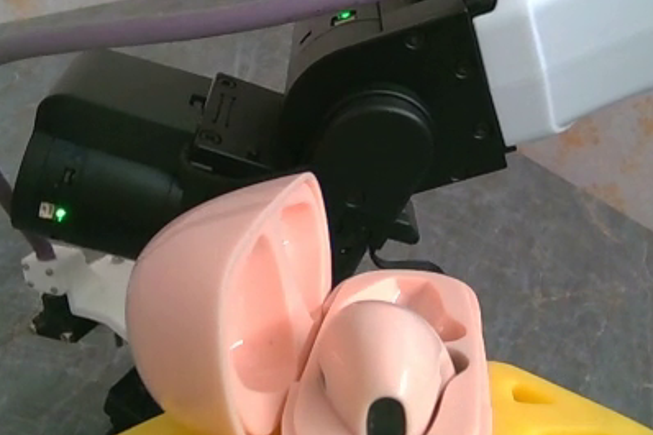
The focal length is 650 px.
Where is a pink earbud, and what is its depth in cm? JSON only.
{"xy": [384, 365], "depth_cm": 5.7}
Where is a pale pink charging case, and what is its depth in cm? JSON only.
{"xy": [228, 309], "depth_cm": 5.8}
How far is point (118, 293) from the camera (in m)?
0.292
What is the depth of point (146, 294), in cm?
6.1
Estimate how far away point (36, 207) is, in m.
0.213
